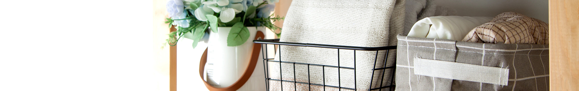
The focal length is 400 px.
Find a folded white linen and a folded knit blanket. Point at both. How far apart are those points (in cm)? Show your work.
Folded white linen: pixel (446, 26), depth ~ 82.2 cm
Folded knit blanket: pixel (511, 30), depth ~ 75.6 cm
Difference across the image ~ 9.5 cm
Depth difference = 82.2 - 75.6 = 6.6 cm
Distance = sqrt(difference across the image**2 + depth difference**2) = sqrt(9.5**2 + 6.6**2) = 11.6 cm
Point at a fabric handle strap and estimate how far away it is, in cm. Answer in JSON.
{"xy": [460, 71], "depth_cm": 77.7}
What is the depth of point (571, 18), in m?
0.558
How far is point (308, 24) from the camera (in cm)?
114.3
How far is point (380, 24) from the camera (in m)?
0.973
